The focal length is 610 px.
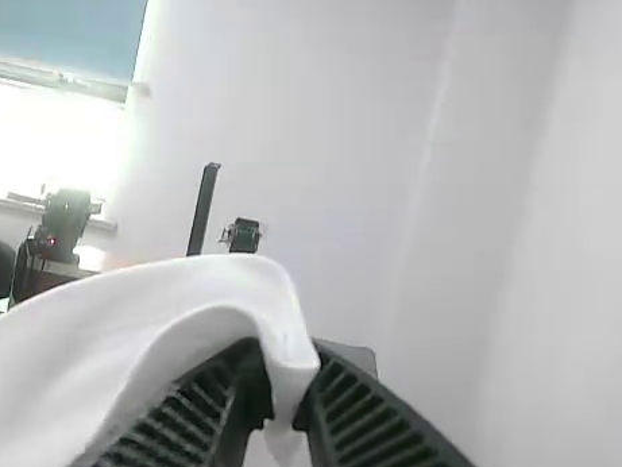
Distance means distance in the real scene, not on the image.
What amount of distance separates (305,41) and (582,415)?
1.42 m

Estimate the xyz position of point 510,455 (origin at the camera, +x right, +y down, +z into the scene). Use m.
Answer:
(0.417, 0.464, 1.275)

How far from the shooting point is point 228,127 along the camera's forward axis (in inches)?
81.14

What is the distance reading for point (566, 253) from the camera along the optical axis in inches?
49.04

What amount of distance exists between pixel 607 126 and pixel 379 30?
951mm

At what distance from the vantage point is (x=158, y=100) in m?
2.11

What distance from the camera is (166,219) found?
6.836 feet

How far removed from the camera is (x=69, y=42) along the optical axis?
2.17m

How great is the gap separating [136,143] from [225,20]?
515 mm

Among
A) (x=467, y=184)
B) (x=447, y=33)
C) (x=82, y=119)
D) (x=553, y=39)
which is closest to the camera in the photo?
(x=553, y=39)

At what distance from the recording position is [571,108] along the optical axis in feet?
4.37

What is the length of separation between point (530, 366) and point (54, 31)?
6.270 feet

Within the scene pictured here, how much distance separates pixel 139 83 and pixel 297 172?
25.08 inches

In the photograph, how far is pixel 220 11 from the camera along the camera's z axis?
207.8 cm

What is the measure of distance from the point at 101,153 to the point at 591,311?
168.5cm

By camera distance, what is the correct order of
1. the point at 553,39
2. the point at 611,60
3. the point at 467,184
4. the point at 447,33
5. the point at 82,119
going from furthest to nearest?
the point at 82,119 > the point at 447,33 > the point at 467,184 > the point at 553,39 > the point at 611,60

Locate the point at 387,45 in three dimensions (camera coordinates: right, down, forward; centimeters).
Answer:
(24.5, -60.1, 196.0)

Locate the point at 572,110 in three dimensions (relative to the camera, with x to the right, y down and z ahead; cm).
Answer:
(56.4, -26.6, 132.4)

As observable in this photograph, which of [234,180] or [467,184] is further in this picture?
[234,180]

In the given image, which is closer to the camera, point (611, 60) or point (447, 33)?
point (611, 60)

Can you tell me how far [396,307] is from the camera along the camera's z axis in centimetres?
190.6

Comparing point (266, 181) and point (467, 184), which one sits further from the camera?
point (266, 181)

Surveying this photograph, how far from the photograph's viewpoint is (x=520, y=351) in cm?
132.2
